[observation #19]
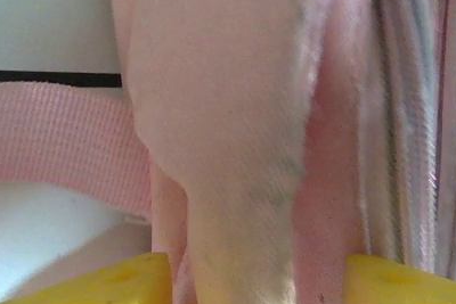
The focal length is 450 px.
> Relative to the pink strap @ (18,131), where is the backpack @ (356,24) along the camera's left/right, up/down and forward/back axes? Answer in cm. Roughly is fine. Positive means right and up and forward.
[8, 2, -2]
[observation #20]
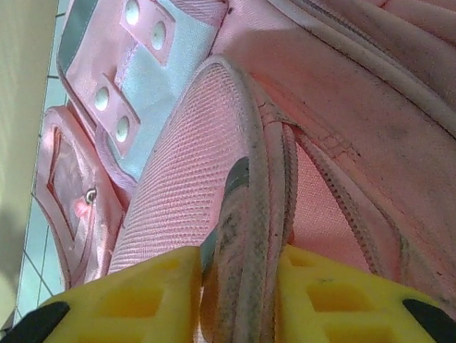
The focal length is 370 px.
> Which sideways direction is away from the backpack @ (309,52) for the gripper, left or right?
left
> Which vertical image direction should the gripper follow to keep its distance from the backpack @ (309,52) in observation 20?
down
